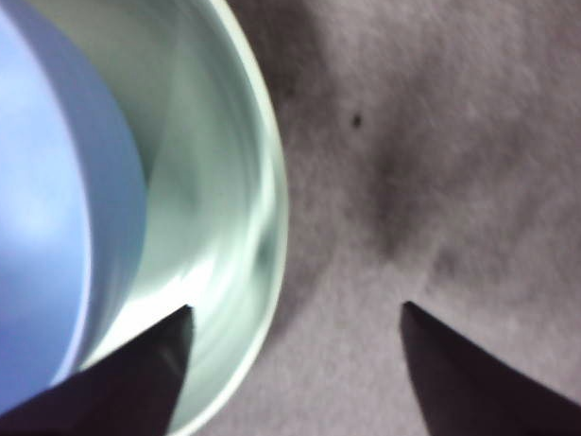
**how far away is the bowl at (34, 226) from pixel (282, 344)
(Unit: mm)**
107

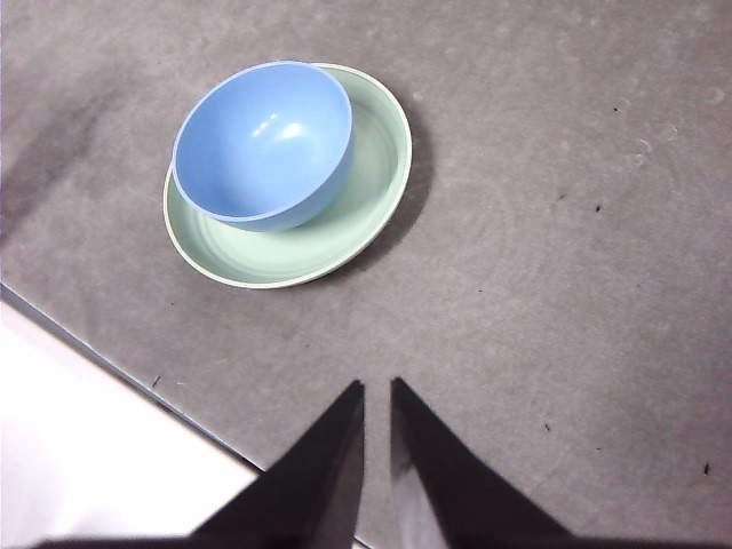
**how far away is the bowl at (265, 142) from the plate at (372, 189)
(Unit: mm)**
101

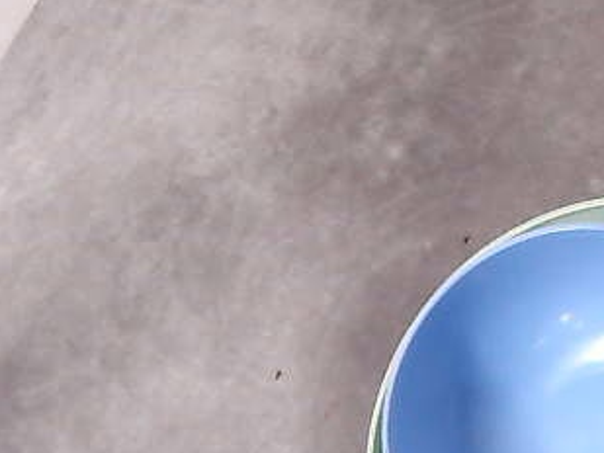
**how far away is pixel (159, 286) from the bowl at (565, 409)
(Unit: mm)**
287

